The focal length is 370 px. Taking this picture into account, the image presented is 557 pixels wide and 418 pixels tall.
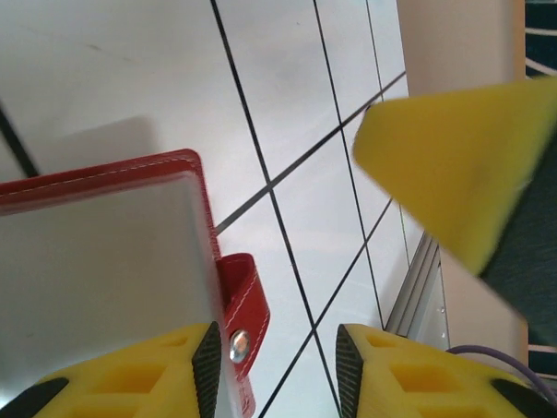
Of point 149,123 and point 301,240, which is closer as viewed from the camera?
point 149,123

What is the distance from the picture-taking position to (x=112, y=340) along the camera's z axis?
10.6 centimetres

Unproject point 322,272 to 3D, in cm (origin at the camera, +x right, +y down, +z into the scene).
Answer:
(2.9, 4.2, 24.2)

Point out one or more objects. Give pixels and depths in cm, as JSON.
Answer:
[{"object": "open red card holder", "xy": [91, 251], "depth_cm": 10.3}]

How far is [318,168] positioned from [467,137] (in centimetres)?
17.1

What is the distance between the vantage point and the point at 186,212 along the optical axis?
0.12 metres

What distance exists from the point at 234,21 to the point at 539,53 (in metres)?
0.38

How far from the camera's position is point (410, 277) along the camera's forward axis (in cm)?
42.0

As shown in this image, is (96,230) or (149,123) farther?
(149,123)

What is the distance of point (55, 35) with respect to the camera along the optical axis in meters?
0.10

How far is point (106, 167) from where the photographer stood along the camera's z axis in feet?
0.34

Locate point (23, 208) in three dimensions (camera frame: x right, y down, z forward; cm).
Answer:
(-6.7, 0.0, 9.3)

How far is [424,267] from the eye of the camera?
46.9 cm

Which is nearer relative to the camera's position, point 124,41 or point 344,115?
point 124,41

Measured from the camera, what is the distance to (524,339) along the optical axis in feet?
1.82

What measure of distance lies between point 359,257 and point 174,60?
0.693ft

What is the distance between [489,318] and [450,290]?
7.1cm

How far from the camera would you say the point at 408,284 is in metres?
0.41
